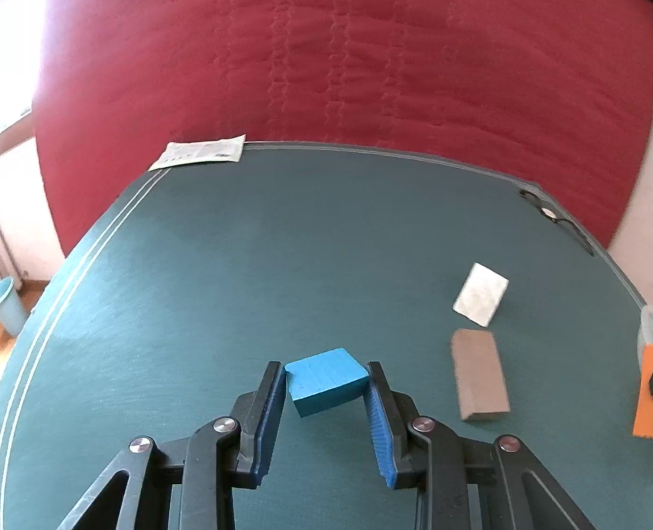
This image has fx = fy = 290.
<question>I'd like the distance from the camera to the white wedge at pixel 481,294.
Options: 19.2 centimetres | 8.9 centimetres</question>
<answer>19.2 centimetres</answer>
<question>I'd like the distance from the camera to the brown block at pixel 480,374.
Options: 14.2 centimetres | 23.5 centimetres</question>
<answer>14.2 centimetres</answer>
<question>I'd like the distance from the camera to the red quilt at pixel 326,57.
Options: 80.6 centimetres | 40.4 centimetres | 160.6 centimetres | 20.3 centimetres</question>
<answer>40.4 centimetres</answer>
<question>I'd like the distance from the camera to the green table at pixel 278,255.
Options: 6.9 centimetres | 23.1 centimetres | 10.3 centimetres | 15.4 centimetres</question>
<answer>23.1 centimetres</answer>
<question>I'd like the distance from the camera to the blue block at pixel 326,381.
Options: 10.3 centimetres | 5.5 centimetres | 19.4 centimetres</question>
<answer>10.3 centimetres</answer>
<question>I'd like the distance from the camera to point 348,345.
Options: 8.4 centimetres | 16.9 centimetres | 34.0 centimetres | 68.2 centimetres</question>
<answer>16.9 centimetres</answer>
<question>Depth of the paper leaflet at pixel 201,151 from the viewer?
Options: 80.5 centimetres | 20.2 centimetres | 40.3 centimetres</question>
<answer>40.3 centimetres</answer>
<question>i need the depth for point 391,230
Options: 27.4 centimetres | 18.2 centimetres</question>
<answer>27.4 centimetres</answer>
